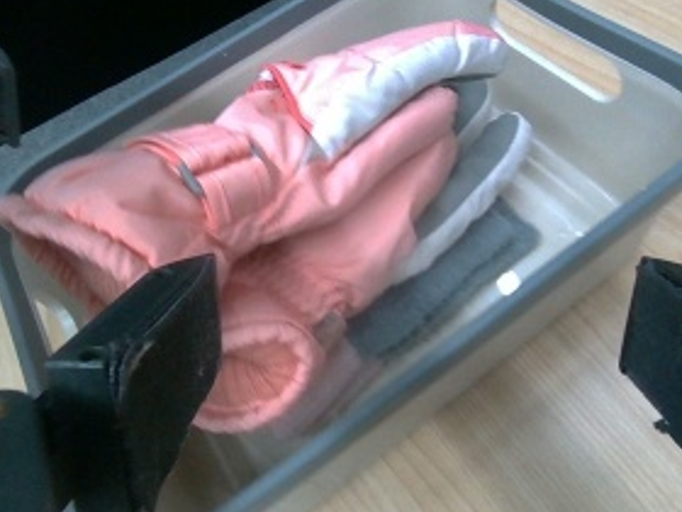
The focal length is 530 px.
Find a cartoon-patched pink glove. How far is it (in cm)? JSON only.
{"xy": [217, 186], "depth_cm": 15.6}
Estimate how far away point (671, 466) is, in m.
0.213
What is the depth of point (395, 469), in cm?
23.2
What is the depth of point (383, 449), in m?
0.225
